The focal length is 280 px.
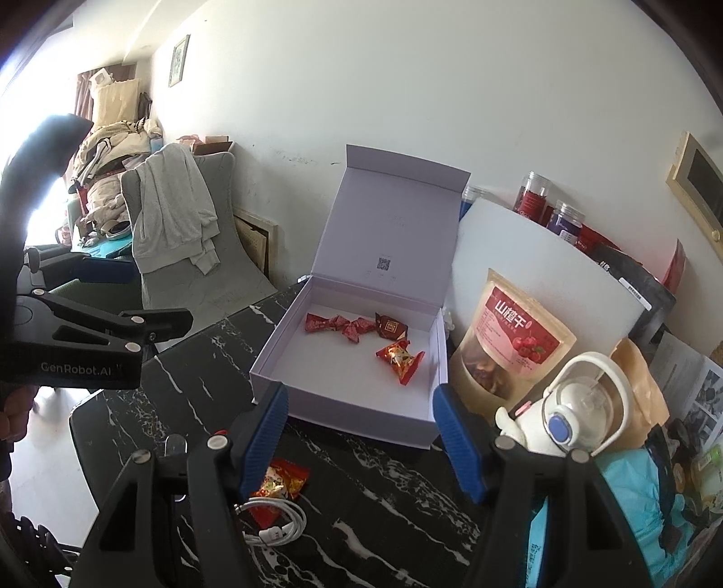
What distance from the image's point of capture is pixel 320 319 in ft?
1.455

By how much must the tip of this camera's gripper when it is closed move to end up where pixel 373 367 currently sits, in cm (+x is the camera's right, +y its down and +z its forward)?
(1.9, 4.2, 26.5)

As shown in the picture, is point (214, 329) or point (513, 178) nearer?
point (214, 329)

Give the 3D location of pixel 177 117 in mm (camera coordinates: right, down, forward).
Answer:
(-1206, -1288, 1196)

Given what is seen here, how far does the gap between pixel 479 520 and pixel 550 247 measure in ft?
1.159

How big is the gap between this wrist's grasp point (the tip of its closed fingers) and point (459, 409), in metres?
0.051

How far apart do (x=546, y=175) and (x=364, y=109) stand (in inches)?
18.99

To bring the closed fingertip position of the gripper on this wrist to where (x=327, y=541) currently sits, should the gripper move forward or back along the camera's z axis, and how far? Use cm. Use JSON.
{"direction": "forward", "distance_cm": 7.3}

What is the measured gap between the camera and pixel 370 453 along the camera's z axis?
0.957 ft

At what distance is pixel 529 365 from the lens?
28.3cm

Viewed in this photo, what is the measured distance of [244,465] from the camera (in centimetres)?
6.5

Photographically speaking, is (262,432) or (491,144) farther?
(491,144)

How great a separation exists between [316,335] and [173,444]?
26.3cm

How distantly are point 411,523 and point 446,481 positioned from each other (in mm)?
70

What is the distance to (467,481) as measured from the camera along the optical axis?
0.228ft

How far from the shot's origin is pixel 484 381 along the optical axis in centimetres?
32.7

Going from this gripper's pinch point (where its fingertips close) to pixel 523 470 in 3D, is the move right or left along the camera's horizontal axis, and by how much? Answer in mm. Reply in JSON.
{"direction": "right", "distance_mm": 44}

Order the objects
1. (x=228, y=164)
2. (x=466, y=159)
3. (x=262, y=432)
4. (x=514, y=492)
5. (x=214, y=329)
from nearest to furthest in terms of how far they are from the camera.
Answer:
(x=514, y=492), (x=262, y=432), (x=214, y=329), (x=466, y=159), (x=228, y=164)

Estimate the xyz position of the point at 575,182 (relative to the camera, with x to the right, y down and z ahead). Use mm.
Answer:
(433, -262, 387)

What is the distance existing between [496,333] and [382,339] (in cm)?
18.7

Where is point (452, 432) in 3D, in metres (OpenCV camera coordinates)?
(0.033, 0.043, 0.089)

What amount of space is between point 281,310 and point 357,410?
25.0cm

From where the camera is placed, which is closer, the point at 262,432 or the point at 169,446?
the point at 262,432

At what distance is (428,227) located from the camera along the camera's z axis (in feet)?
1.509

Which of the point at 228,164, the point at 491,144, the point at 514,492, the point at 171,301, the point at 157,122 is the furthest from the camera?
the point at 157,122

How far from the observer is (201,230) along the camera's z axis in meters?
0.836

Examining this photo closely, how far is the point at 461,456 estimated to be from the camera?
78 mm
